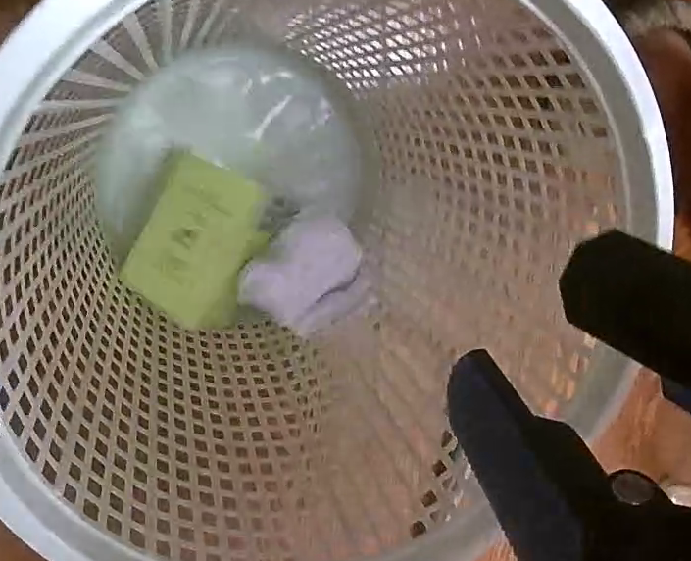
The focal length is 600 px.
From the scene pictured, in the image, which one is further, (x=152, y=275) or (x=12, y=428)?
(x=152, y=275)

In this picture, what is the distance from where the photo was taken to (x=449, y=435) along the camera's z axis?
272 millimetres

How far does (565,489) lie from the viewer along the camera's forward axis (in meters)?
0.081

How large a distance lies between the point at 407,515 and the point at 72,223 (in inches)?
7.86

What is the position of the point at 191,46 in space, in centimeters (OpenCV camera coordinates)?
(-7.8, -12.2, 29.0)

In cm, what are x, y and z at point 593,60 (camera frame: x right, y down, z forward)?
(8.3, -6.6, 17.3)

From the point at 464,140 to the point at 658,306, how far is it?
209 millimetres

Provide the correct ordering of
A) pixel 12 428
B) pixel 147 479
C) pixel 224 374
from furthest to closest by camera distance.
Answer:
1. pixel 224 374
2. pixel 147 479
3. pixel 12 428

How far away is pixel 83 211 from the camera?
0.283 metres

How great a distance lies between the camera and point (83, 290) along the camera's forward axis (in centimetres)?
26.1

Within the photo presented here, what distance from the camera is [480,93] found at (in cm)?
24.3

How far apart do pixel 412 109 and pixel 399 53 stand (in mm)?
47

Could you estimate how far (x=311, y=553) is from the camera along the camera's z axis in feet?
0.745

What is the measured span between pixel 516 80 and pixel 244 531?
0.206 metres

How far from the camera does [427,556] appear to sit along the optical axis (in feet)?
0.744

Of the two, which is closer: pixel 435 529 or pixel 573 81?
pixel 573 81

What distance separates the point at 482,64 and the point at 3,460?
219mm

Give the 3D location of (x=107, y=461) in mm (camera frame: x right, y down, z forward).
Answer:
(-87, 71, 208)

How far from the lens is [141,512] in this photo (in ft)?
0.674

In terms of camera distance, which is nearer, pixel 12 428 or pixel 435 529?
pixel 12 428

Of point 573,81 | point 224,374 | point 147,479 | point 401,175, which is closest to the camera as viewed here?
point 573,81

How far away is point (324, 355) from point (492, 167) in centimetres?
14.0

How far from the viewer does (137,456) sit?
0.759 feet
